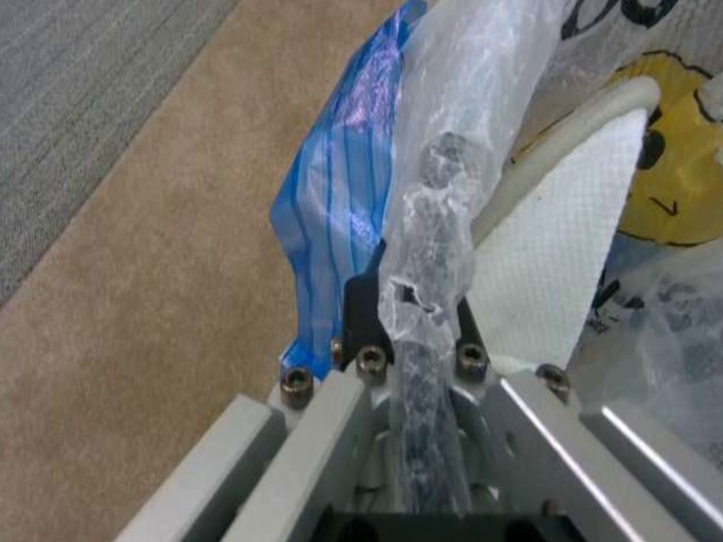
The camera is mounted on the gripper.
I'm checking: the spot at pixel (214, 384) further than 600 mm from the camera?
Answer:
nope
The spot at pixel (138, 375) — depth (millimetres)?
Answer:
Depth: 400 mm.
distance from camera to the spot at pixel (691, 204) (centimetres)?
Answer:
Looks like 14.8 cm.
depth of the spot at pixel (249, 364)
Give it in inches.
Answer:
About 16.7 in from the camera.
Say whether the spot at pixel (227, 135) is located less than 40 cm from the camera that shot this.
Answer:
nope
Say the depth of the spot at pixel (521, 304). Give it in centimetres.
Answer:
Roughly 16.1 cm.
